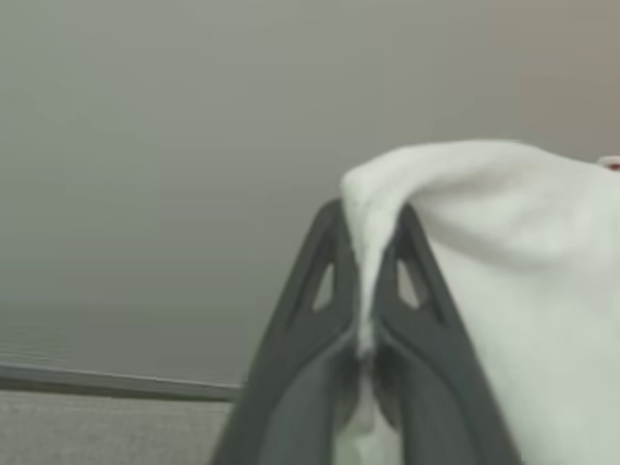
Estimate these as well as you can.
- Point column 53, row 440 vs point column 230, row 114, which is nearer the lens?
= point column 53, row 440
- Checking: how far is point column 181, row 180 from point column 121, row 291 (cm)? No need to be exact.
= 11
- What is the depth value of point column 335, row 80 (cm)? No need to be exact.
= 35
- Answer this for the image: point column 121, row 291 closer to the camera than point column 181, row 180?
= no
- So how far is point column 607, row 89 from point column 335, row 80 (cm)? No need to be exact.
= 14
